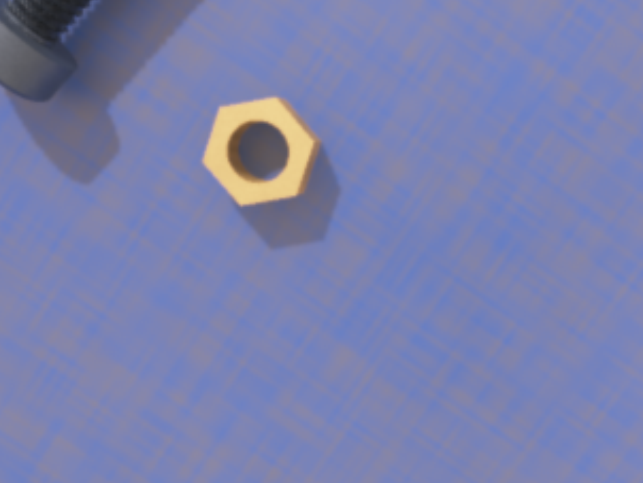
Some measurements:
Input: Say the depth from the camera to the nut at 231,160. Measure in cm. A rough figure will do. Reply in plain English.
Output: In this image, the depth of the nut at 231,160 is roughly 21 cm.
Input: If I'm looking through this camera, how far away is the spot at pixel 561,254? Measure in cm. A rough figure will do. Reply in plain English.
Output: In this image, the depth of the spot at pixel 561,254 is roughly 20 cm.
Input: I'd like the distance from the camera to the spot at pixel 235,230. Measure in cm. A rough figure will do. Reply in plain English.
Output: Measured from the camera, the spot at pixel 235,230 is 21 cm away.
